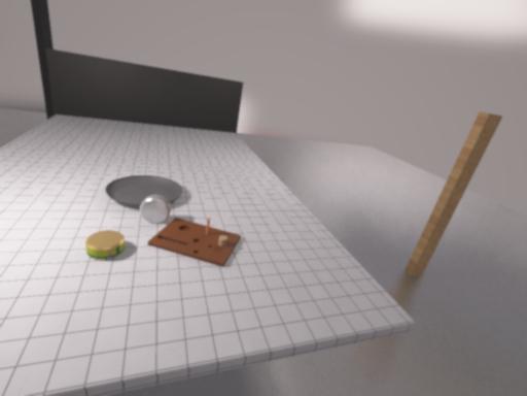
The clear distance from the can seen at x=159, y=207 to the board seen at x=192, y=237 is 1.4 cm.
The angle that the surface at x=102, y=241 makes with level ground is 0 degrees.
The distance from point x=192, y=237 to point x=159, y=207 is 14.0 cm.
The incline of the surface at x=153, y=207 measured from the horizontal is 90 degrees.
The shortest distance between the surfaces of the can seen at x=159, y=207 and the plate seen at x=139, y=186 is 3.2 cm.
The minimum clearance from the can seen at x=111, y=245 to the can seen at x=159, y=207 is 10.8 cm.
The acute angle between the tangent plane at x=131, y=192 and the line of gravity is 90 degrees.
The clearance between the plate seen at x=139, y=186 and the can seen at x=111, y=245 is 16.4 cm.
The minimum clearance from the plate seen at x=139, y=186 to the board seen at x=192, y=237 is 7.9 cm.
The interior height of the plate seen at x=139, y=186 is 2.3 cm.
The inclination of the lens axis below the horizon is 24 degrees.
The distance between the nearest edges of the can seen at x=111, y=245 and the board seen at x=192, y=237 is 5.4 cm.
